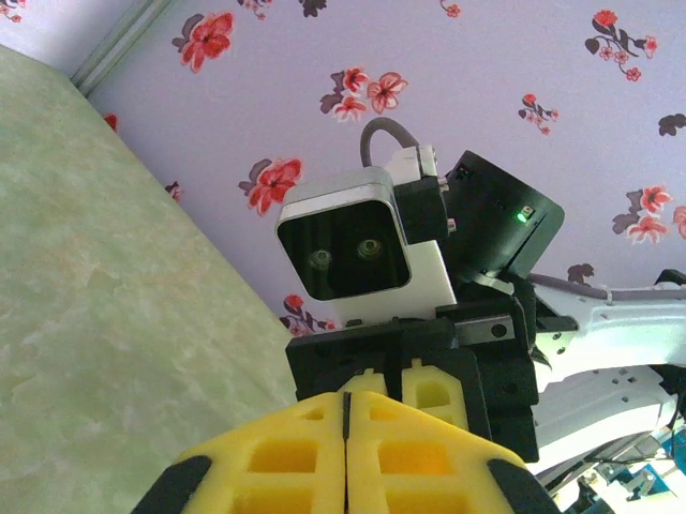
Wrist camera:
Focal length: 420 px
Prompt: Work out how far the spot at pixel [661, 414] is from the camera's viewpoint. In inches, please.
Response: 12.7 inches.

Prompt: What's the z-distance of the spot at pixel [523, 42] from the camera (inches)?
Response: 26.0 inches.

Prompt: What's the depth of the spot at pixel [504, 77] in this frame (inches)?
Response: 26.3 inches.

